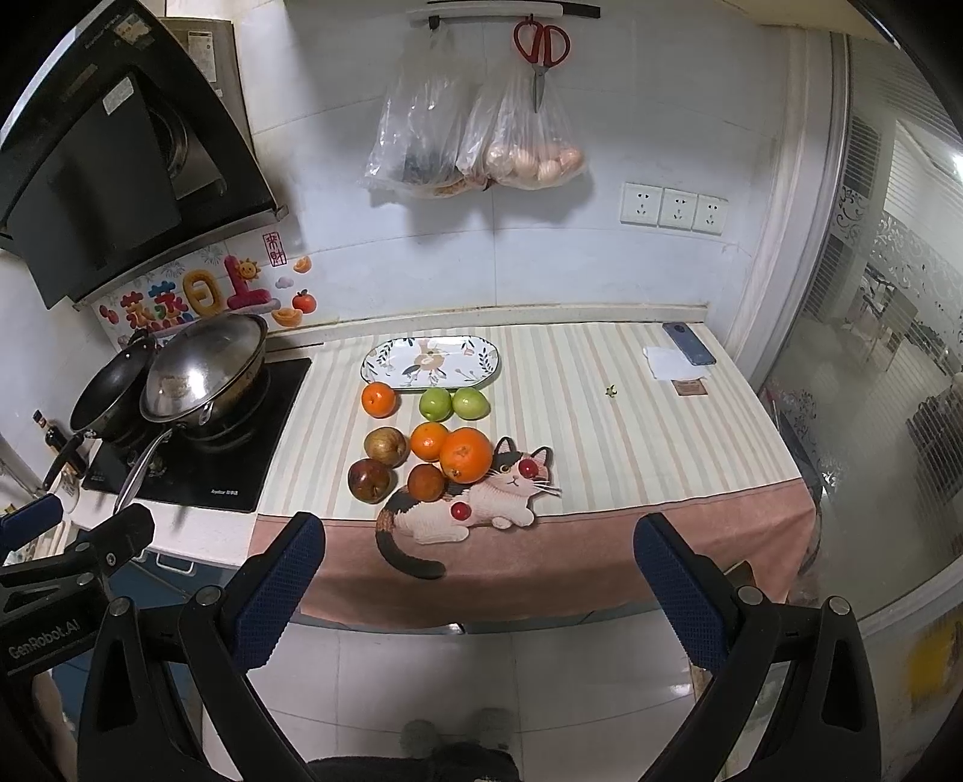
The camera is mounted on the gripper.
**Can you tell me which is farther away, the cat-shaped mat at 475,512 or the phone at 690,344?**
The farther one is the phone.

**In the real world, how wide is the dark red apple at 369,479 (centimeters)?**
About 6 centimeters across.

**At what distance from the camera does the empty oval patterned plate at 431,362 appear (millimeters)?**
Somewhere near 720 millimeters.

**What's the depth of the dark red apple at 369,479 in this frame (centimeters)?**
The depth is 49 centimeters.

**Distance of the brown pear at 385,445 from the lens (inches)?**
Maybe 21 inches.

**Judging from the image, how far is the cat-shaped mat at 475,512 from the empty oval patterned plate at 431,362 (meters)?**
It's about 0.33 meters.

